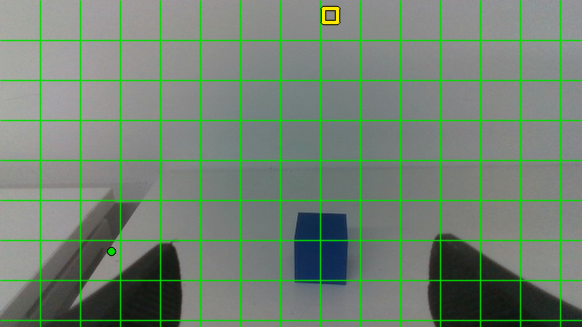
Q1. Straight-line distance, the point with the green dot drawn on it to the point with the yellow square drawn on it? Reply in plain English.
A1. Going straight from the point with the green dot drawn on it to the point with the yellow square drawn on it covers 401 millimeters.

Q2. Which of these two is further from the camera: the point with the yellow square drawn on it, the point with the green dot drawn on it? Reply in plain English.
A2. Ranking the point with the yellow square drawn on it and the point with the green dot drawn on it by depth, the farther comes out as the point with the yellow square drawn on it.

